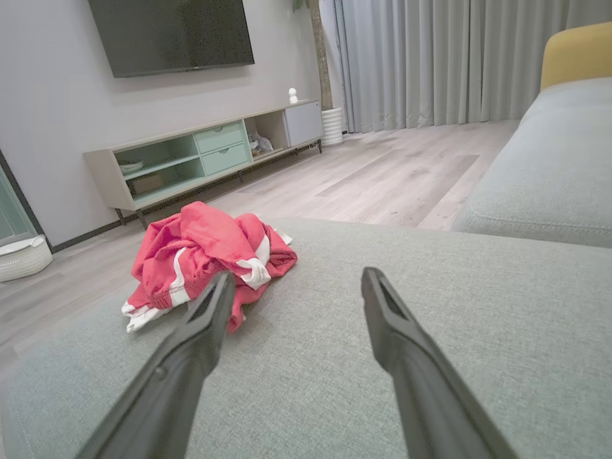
range to the spot at pixel [456, 197]: 5.0 feet
straight-line distance the spot at pixel [357, 41] to the spot at pixel [164, 189]: 9.2 feet
closer to camera (the spot at pixel [526, 76] vs the spot at pixel [357, 41]): the spot at pixel [526, 76]
Distance (the spot at pixel [392, 113], the spot at pixel [456, 197]): 8.2 feet
lens-to-spot at pixel [393, 27] distance: 11.1 feet
the spot at pixel [164, 189] distance from viewpoint: 6.9 feet
the spot at pixel [357, 202] depth from viewpoint: 5.6 feet
depth reading for the spot at pixel [392, 113]: 12.2 feet
